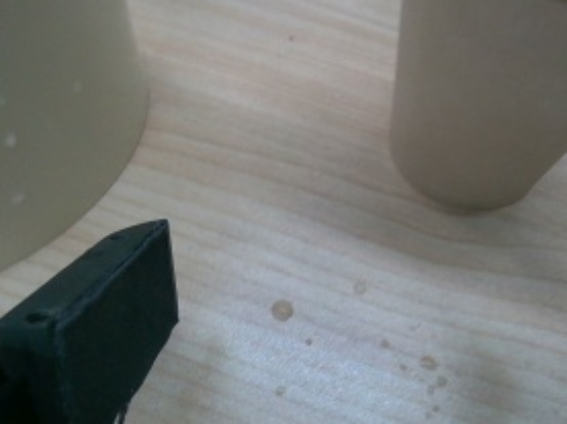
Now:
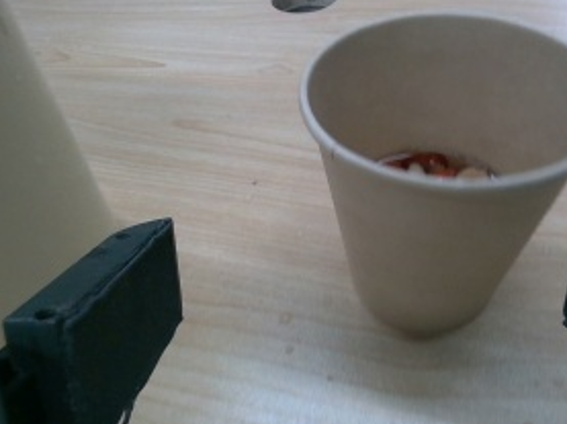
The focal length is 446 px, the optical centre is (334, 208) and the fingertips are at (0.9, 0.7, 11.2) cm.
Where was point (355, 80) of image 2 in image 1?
out of view
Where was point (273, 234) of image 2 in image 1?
[308, 91]
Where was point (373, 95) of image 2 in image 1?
out of view
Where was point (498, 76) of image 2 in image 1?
out of view
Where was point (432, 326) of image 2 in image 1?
[473, 201]
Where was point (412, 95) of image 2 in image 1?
out of view
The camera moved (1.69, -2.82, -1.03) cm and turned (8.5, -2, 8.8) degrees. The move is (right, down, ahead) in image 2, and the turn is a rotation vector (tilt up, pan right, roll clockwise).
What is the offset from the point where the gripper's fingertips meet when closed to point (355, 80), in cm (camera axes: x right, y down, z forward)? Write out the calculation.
Match in image 1: out of view, so can't triangulate
Depth ≈ 14.3 cm
Right of the camera = (x − centre x) × depth ÷ focal length = (355 − 334) × 14.3 ÷ 446 = 0.7 cm
Down from the camera = (y − centre y) × depth ÷ focal length = (80 − 208) × 14.3 ÷ 446 = -4.1 cm
From the fingertips = (right, down, depth) − fingertips = (0.7, -4.1, 14.3) − (0.9, 0.7, 11.2) = (-0.2, -4.8, 3.1) cm
Between the fingers? no
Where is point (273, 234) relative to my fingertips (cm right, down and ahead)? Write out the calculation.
Match in image 1: (308, 91)
Lens distortion: small
Corrected for the turn = (308, 91) rotated by (-8.5, 2, -8.8) degrees = (312, 163)
Shift in y = 163 − 234 = -71 px
Pixels from centre = 163 − 208 = -45 px
Depth = (focal length × move down − pixels from centre × move ahead) ÷ shift = (446 × (-2.82) − (-45) × (-1.03)) ÷ (-71) = (-1257.72 − 46.35) ÷ (-71) = -1304.07 ÷ (-71) = 18.4 cm
Right of the camera = (x − centre x) × depth ÷ focal length = (273 − 334) × 18.4 ÷ 446 = -2.5 cm
Down from the camera = (y − centre y) × depth ÷ focal length = (234 − 208) × 18.4 ÷ 446 = 1.1 cm
From the fingertips = (right, down, depth) − fingertips = (-2.5, 1.1, 18.4) − (0.9, 0.7, 11.2) = (-3.4, 0.4, 7.2) cm
Between the fingers? no
